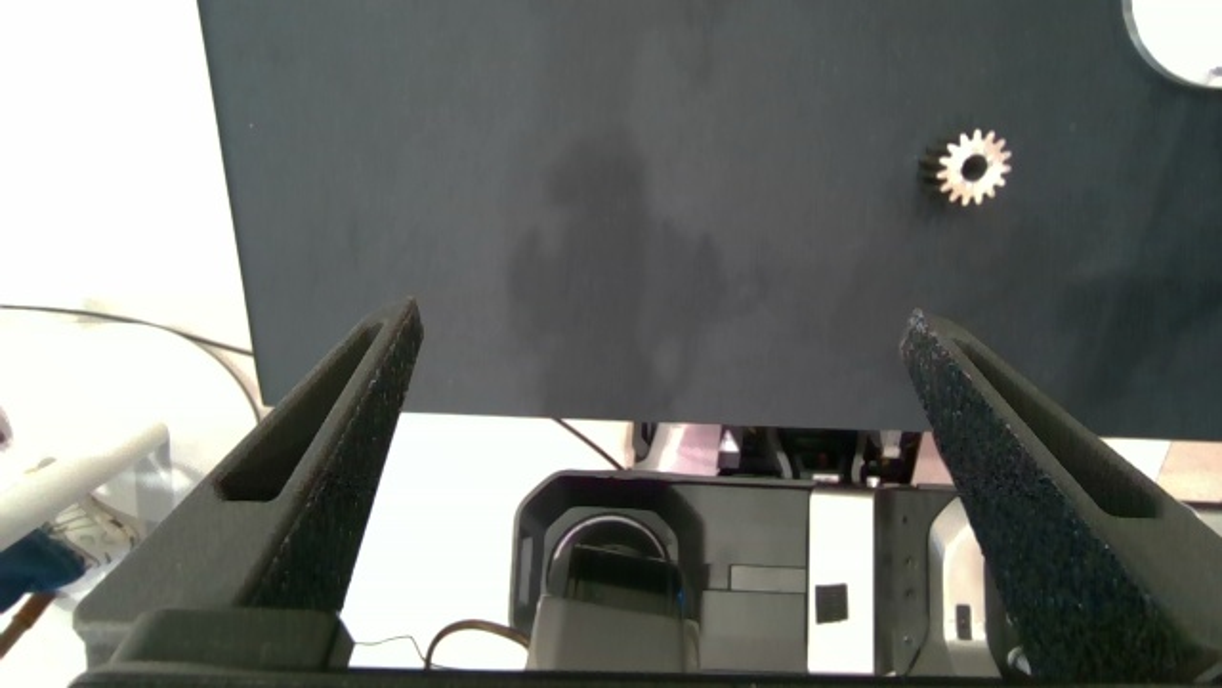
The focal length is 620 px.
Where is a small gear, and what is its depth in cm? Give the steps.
Location: (974, 161)
Edge pixels: (938, 189), (1005, 148)
Span in the image = √((1005 - 938)² + (189 - 148)²) = 79 px
Actual span ≈ 4.2 cm
Depth = focal length × actual span / span in the image = 620 × 4.2 / 79 = 33.0 cm
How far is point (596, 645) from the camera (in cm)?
32.2
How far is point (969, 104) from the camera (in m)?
0.367
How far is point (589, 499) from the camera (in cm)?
48.6
